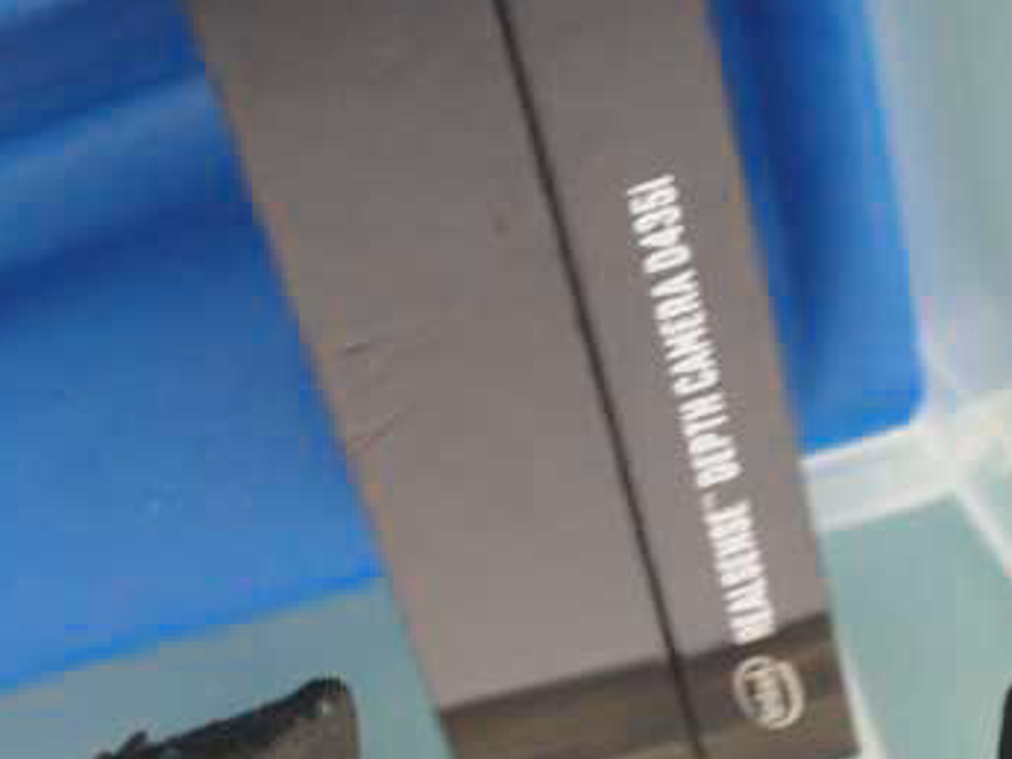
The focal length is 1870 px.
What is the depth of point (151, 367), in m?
0.304
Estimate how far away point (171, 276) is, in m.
0.298
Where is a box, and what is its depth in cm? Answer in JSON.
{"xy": [532, 353], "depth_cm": 21.5}
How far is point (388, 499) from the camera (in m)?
0.221
